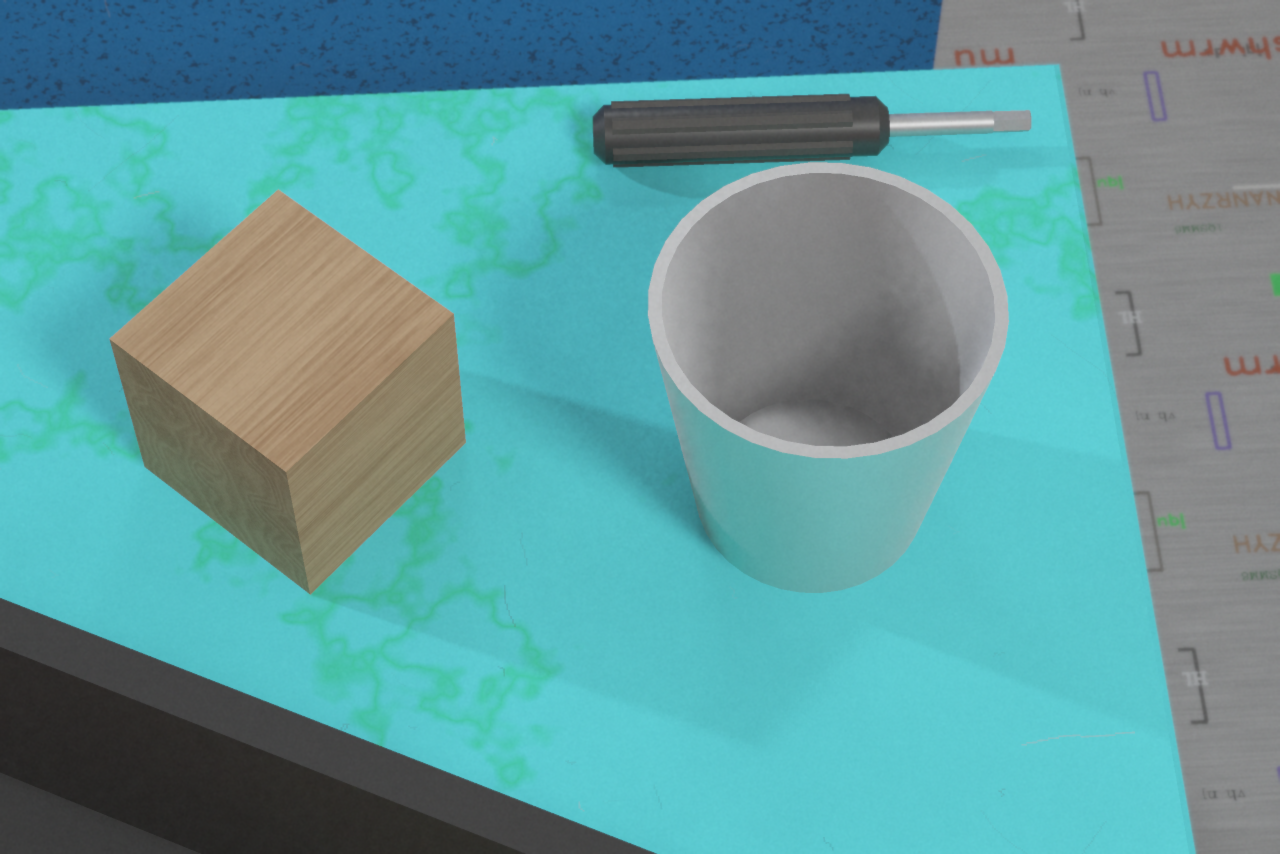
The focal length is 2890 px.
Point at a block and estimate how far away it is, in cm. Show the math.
Location: (293, 389)
Opposite edges: (184, 272), (406, 500)
Size in the image = √((406 − 184)² + (500 − 272)²) = 318 px
Real size ≈ 7.8 cm
Distance from the camera = focal length × real size ÷ size in the image = 2890 × 7.8 ÷ 318 = 70.9 cm
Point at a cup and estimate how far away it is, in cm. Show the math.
Location: (823, 360)
Opposite edges: (714, 545), (894, 175)
Size in the image = √((894 − 714)² + (545 − 175)²) = 411 px
Real size ≈ 9.9 cm
Distance from the camera = focal length × real size ÷ size in the image = 2890 × 9.9 ÷ 411 = 69.6 cm
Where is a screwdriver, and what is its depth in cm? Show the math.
Location: (771, 129)
Opposite edges: (593, 135), (1031, 120)
Size in the image = √((1031 − 593)² + (135 − 120)²) = 438 px
Real size ≈ 11.4 cm
Distance from the camera = focal length × real size ÷ size in the image = 2890 × 11.4 ÷ 438 = 75.2 cm
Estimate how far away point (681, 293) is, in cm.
65.5
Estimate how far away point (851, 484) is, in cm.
62.9
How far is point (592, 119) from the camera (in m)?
0.751
